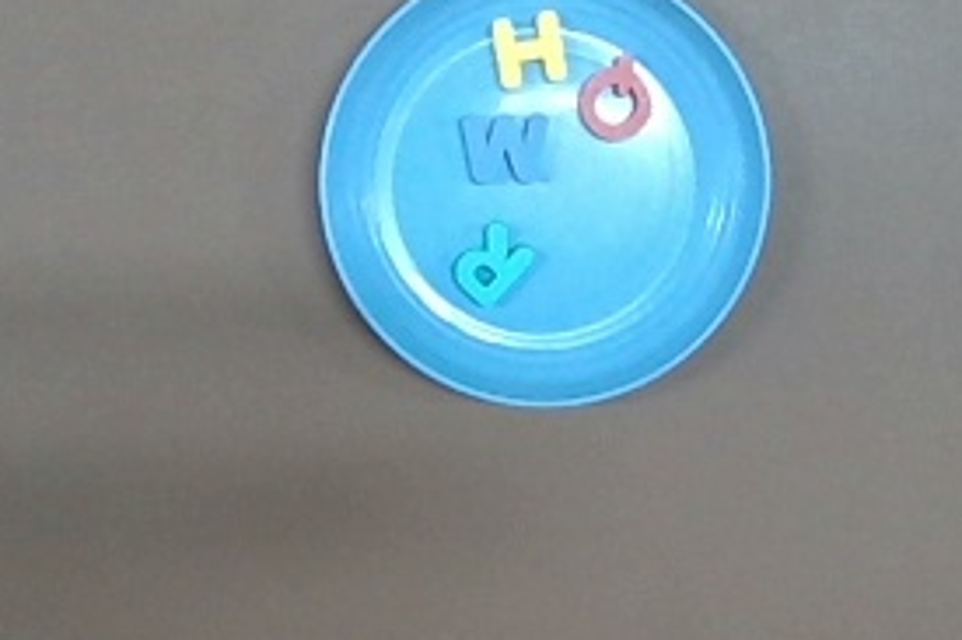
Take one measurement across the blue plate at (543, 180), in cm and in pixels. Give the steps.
Physical span ~ 19.7 cm
Edges: (320, 180), (767, 180)
Apparent span = 767 - 320 = 447 px
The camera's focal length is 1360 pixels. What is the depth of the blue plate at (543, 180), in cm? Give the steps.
Distance from the camera = focal length * physical span / apparent span = 1360 * 19.7 / 447 = 59.9 cm
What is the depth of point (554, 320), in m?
0.617
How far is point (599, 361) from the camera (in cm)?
61.0
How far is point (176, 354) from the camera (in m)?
0.629
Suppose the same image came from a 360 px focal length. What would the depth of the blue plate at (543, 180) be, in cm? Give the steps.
Distance from the camera = focal length * physical span / apparent span = 360 * 19.7 / 447 = 15.9 cm
